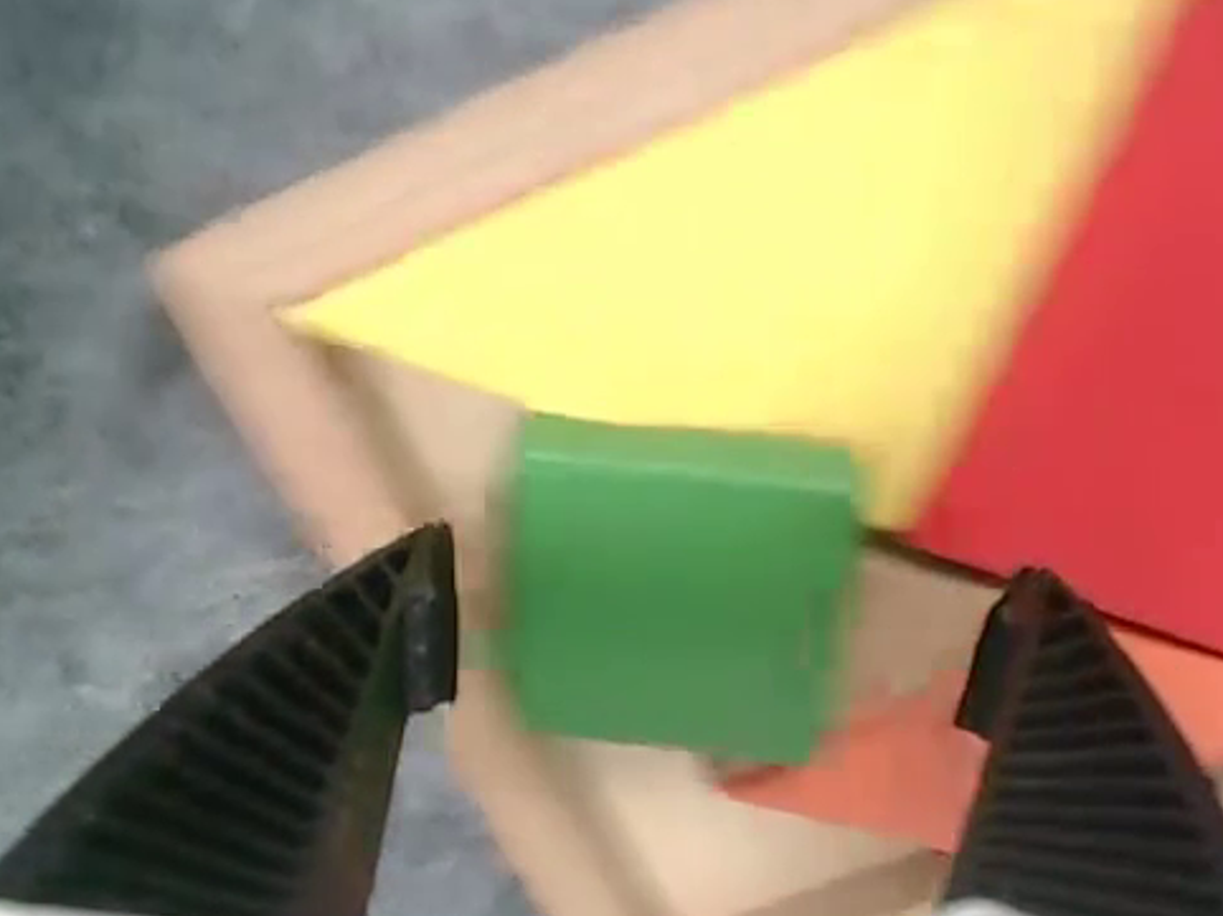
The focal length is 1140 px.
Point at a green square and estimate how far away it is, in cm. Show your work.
Pixel: (678, 584)
Opposite edges: (502, 570), (845, 608)
Span in pixels = sqrt((845 - 502)^2 + (608 - 570)^2) = 345 px
True span ≈ 3.6 cm
Distance from the camera = focal length * true span / span in pixels = 1140 * 3.6 / 345 = 11.9 cm
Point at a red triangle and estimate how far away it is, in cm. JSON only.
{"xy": [1160, 361], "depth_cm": 12.2}
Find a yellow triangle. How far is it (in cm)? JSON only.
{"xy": [805, 287], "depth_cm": 11.8}
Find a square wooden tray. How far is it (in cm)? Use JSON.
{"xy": [551, 107], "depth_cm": 11.2}
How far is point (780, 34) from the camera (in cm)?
11.0
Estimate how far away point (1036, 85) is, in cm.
11.2
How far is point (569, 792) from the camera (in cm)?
14.5
